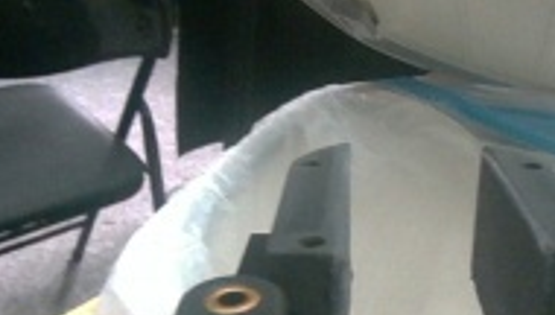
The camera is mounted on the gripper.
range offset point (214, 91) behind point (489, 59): 1.1 meters
